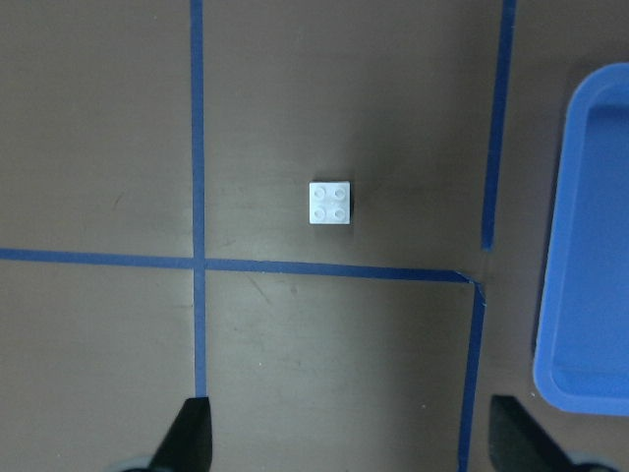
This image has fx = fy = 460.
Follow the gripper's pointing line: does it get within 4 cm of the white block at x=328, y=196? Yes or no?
No.
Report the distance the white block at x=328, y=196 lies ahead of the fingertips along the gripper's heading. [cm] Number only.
20.7
